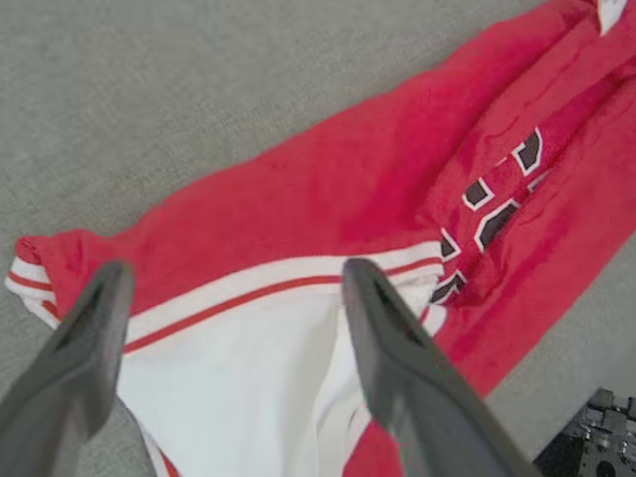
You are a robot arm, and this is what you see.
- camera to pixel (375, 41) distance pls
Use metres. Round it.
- 0.27 m
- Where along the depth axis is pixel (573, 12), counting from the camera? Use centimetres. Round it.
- 32 cm
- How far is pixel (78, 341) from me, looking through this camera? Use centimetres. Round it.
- 8 cm
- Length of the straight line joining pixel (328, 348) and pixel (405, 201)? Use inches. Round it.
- 3 in
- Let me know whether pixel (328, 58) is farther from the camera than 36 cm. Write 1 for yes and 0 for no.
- 0
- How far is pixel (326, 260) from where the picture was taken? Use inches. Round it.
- 9 in
